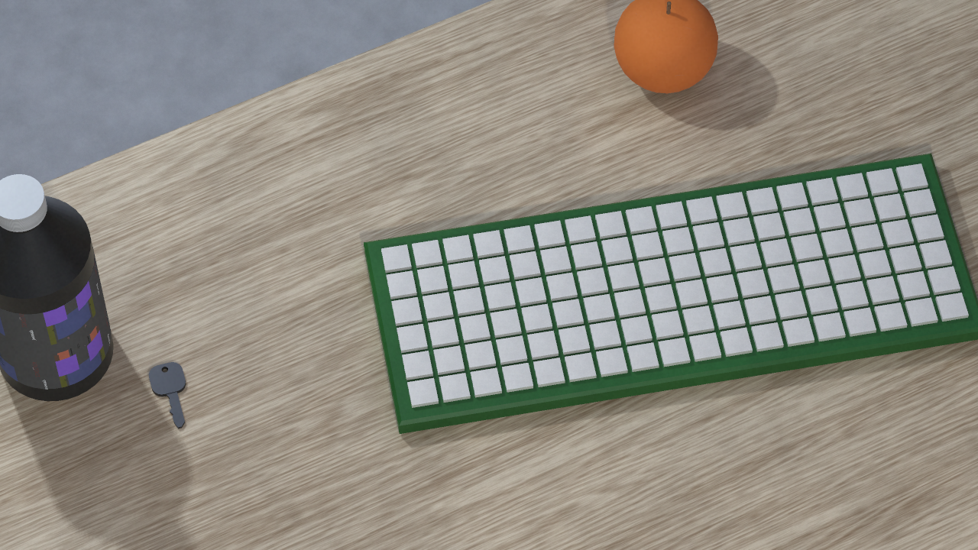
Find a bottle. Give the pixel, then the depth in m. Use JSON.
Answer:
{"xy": [49, 296], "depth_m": 1.698}

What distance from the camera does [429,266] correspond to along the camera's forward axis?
5.997ft

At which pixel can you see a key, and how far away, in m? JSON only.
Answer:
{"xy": [170, 387], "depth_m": 1.797}

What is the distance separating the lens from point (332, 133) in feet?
6.221

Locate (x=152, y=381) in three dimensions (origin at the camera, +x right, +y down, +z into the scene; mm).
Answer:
(-201, 64, 1799)

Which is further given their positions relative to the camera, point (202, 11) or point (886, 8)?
point (202, 11)

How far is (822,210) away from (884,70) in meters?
0.128

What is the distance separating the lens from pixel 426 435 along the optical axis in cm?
178.3

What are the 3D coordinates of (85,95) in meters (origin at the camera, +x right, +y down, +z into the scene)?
(-0.410, -0.182, 3.059)

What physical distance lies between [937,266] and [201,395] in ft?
1.483

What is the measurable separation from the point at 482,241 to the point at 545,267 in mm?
43

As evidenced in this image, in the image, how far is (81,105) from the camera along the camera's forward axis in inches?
120.20

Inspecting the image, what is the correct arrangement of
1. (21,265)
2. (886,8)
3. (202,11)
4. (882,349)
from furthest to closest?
(202,11)
(886,8)
(882,349)
(21,265)

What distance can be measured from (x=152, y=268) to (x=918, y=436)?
476 millimetres

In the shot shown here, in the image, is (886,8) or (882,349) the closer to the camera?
(882,349)

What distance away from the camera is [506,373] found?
5.858 feet

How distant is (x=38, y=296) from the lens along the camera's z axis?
5.561 feet

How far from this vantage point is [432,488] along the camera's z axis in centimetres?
176.4

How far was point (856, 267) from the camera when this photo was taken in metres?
1.823
